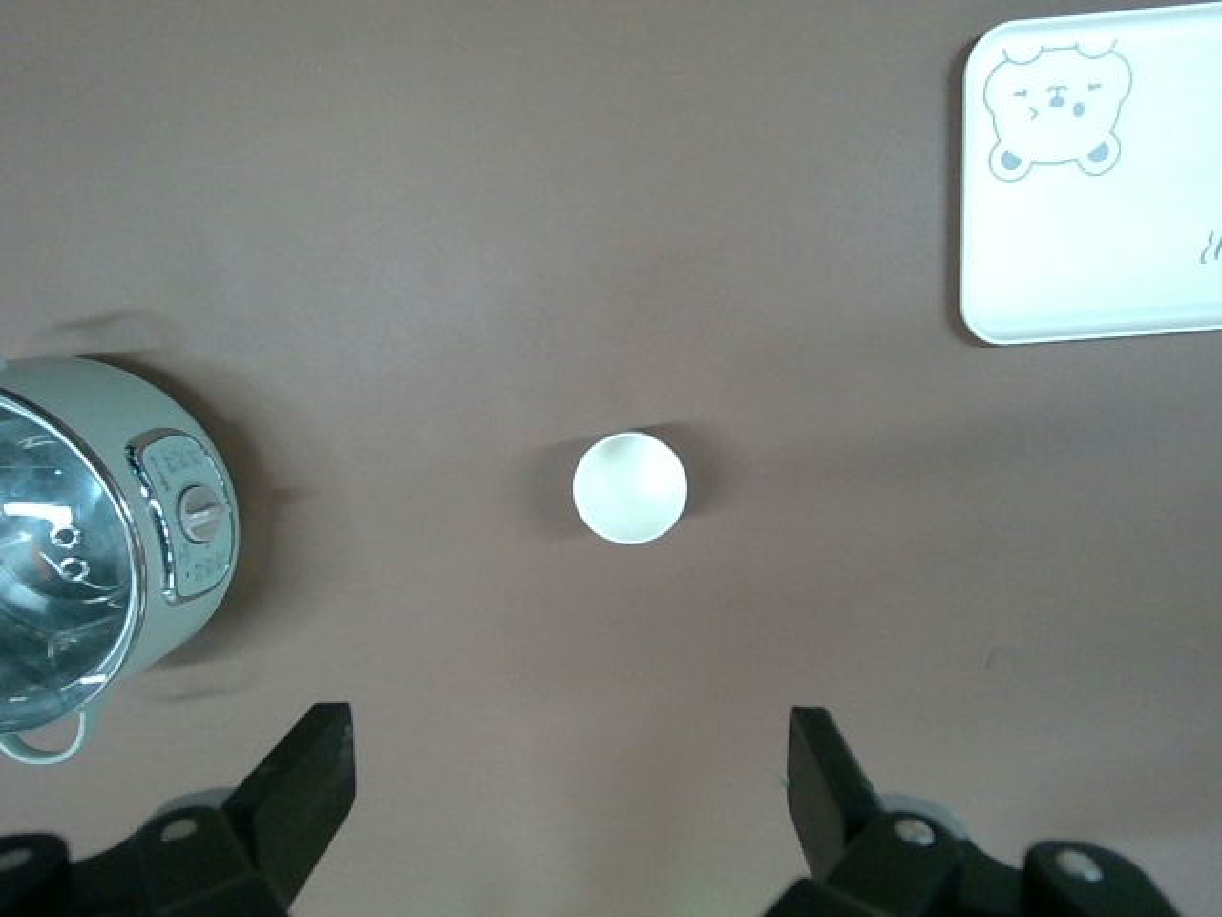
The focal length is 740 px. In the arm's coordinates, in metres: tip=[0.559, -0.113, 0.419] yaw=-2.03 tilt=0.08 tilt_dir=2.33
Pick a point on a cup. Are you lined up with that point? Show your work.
Cup: pixel (631, 488)
Spot straight below the gripper: (617, 464)
Error right in the picture ~ 0.009 m
Error up in the picture ~ -0.018 m
Picture right, in the arm's axes = (cos(yaw), sin(yaw)) = (cos(-2.03), sin(-2.03)) = (-0.443, -0.896)
Picture up, in the arm's axes = (-sin(yaw), cos(yaw)) = (0.896, -0.443)
Move = error right * picture right + error up * picture up = 0.009 * (-0.443, -0.896) + (-0.018) * (0.896, -0.443) = (-0.020, 0.000) m
Goal = tip + move = (0.559, -0.113) + (-0.020, 0.000) = (0.539, -0.113) m
Length of the move = sqrt((-0.020)**2 + 0.000**2) = 0.02000 m
Lined up (within 0.02 m)? 0.02000 >= 0.02, so no
